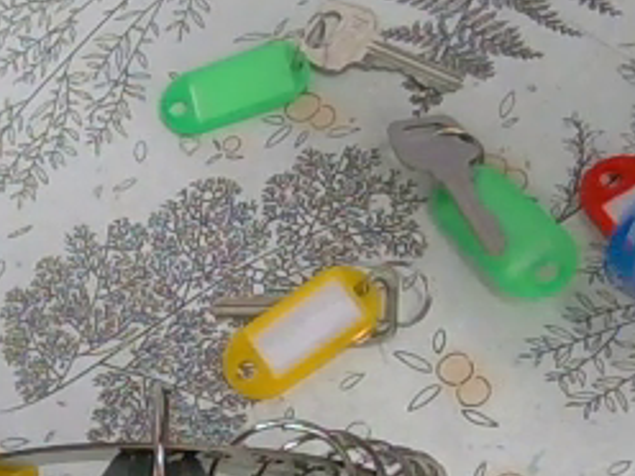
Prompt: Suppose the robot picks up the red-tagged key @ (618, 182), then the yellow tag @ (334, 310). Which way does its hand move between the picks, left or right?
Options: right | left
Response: left

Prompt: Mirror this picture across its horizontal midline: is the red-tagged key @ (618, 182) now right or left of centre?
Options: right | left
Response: right

